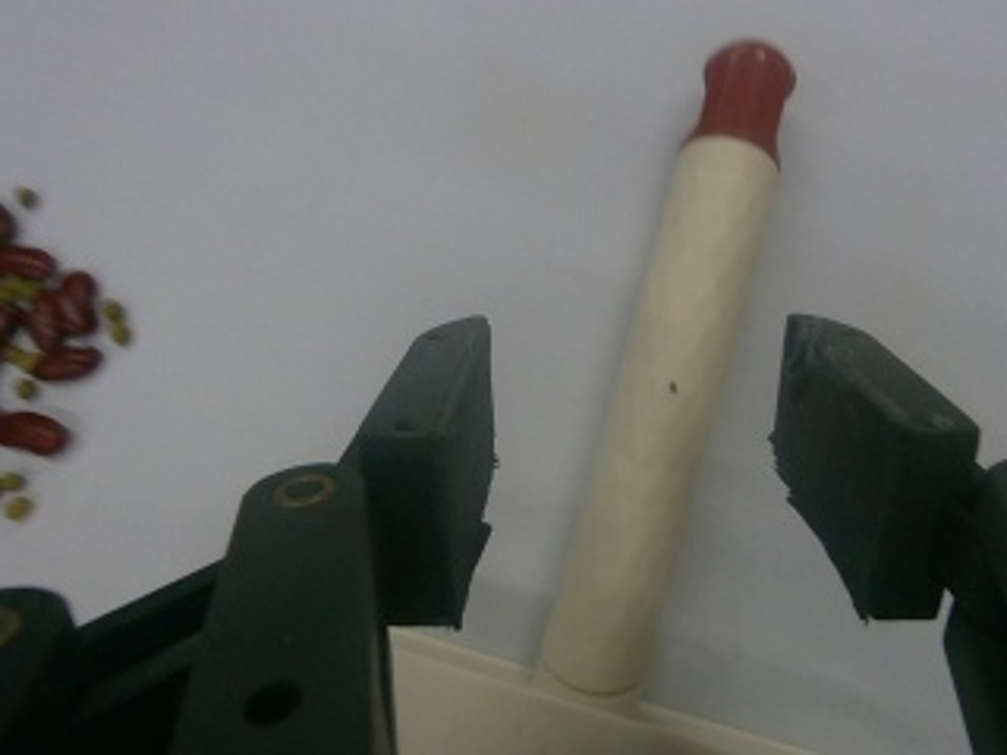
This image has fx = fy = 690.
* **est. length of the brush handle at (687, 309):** 140 mm.
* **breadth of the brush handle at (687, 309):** 20 mm.
